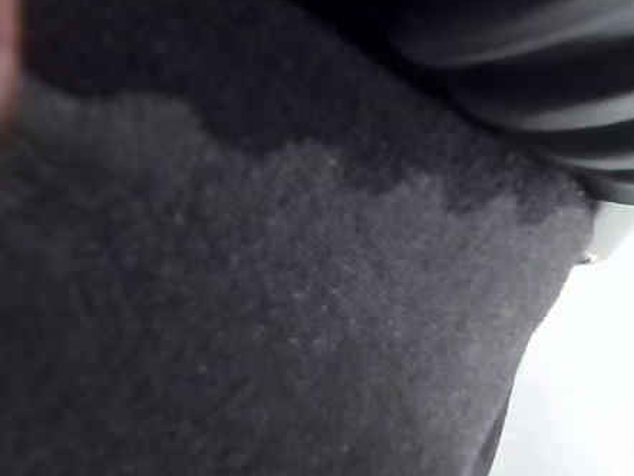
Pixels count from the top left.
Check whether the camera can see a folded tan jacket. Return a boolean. False
